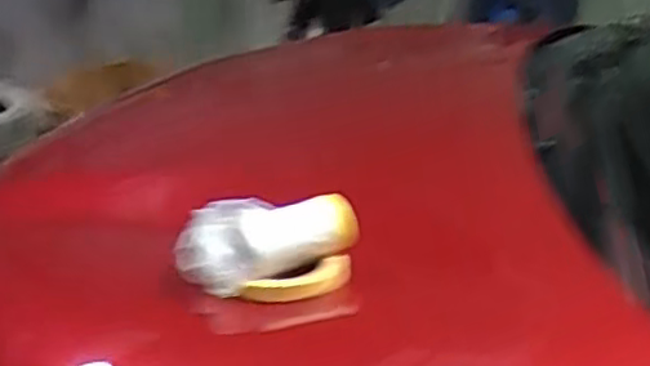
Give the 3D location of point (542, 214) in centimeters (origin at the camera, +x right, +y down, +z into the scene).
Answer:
(29.8, 4.3, 102.5)

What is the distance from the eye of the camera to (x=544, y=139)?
3.572 ft

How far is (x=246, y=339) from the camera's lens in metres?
0.680

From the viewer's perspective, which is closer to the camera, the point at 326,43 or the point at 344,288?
the point at 344,288

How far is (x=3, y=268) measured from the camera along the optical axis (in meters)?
1.075

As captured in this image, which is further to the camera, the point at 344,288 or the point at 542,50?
the point at 542,50

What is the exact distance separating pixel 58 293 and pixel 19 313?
7.8 centimetres

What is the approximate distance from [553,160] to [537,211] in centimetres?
10.8

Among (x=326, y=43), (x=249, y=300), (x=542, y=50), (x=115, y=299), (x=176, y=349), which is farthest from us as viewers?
(x=326, y=43)

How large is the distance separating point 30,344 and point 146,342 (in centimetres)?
39.6

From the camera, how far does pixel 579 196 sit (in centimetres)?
106.9

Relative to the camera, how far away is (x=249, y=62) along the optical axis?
1.692 m

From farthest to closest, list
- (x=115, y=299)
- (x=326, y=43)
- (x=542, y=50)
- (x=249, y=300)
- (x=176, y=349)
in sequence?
(x=326, y=43) → (x=542, y=50) → (x=115, y=299) → (x=176, y=349) → (x=249, y=300)

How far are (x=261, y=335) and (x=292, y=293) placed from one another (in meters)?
0.052

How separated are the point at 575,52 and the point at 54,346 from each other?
1190 millimetres

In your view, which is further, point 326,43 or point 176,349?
point 326,43

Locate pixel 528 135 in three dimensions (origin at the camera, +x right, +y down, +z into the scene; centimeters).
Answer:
(29.3, -6.8, 108.0)

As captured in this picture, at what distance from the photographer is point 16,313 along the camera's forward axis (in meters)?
1.078

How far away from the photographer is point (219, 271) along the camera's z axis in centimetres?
68.1

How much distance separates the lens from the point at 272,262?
0.688 metres

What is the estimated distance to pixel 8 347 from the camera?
1085 millimetres

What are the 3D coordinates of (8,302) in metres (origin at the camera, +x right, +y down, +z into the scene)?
(-0.447, 0.169, 1.079)

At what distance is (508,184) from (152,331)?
543 millimetres
